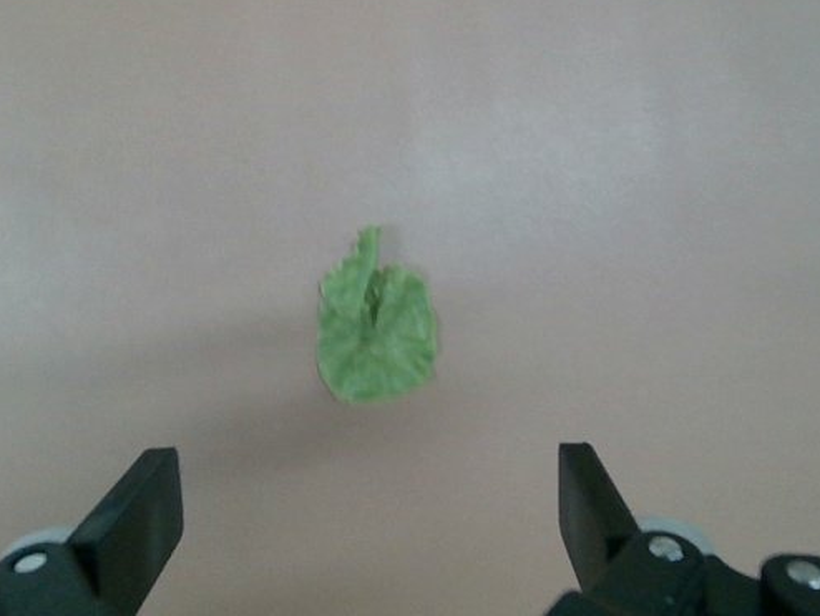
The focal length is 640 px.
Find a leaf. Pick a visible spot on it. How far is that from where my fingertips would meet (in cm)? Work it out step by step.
Where the fingertips would meet: pixel (371, 454), depth ≈ 16.4 cm
Leaf: pixel (379, 349), depth ≈ 52.9 cm
Ahead = object depth − fingertip depth = 52.9 − 16.4 = 36.5 cm
Right of the fingertips ≈ -1.8 cm
Down from the fingertips ≈ 4.7 cm
Straight-line distance = √(ahead² + right² + down²) = √(36.5² + (-1.8)² + 4.7²) = 36.8 cm
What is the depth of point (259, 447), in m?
0.531
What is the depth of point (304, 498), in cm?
53.0
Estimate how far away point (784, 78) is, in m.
0.521
